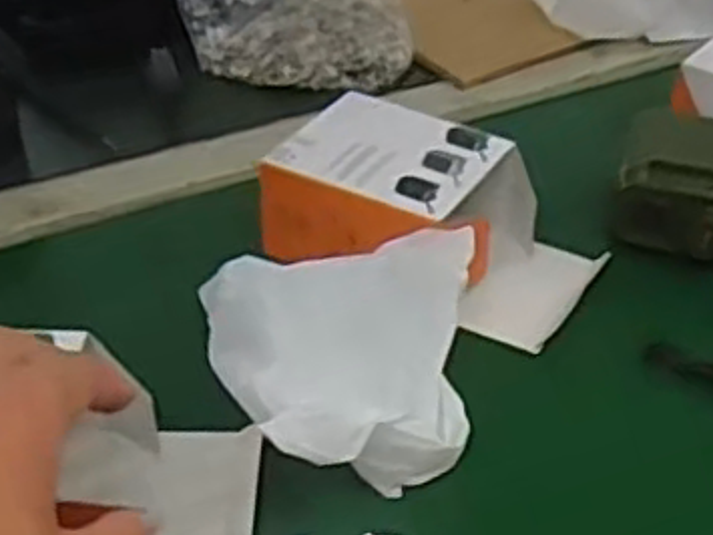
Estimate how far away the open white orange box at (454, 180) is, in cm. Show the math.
Edges: (267, 155), (596, 278)
True span ≈ 19.8 cm
Span in the image = √((596 − 267)² + (278 − 155)²) = 351 px
Focal length ≈ 1120 px
Depth = focal length × true span / span in the image = 1120 × 19.8 / 351 = 63.2 cm
